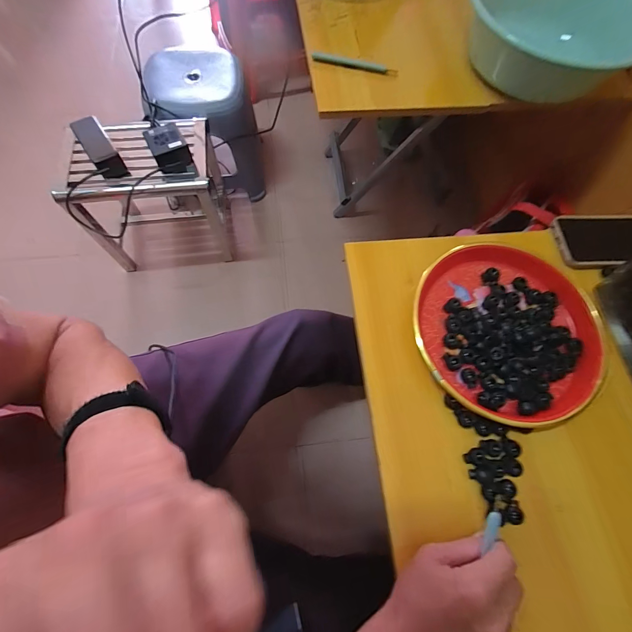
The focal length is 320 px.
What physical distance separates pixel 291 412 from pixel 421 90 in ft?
2.51

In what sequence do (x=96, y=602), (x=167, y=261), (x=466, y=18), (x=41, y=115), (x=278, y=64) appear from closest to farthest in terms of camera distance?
(x=96, y=602) → (x=466, y=18) → (x=167, y=261) → (x=278, y=64) → (x=41, y=115)

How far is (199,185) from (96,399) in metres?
0.58

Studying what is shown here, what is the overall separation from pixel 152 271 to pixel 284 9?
1064mm

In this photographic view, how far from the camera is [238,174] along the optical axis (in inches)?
38.55

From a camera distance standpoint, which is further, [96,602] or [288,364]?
[288,364]

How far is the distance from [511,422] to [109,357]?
1.268 feet

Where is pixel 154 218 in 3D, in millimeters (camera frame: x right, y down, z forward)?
(-445, -269, 893)

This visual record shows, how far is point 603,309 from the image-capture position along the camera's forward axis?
39.9cm

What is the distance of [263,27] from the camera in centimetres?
116.5

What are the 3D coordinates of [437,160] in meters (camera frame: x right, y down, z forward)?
(0.356, -0.454, 0.944)

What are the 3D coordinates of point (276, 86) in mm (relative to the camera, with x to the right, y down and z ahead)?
(-142, -819, 1153)

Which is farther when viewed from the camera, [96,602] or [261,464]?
[261,464]

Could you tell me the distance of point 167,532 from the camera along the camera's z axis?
0.11 metres

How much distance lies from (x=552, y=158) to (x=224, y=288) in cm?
89.5

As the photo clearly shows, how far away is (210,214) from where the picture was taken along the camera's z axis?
39.70 inches

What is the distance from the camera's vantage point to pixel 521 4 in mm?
522

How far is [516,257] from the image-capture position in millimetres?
404

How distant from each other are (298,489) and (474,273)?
61.8 centimetres

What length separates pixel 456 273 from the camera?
42.1cm

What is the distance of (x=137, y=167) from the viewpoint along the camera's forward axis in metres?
0.69

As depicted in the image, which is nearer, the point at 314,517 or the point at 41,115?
the point at 314,517

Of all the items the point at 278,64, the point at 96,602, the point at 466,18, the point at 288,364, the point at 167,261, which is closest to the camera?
the point at 96,602
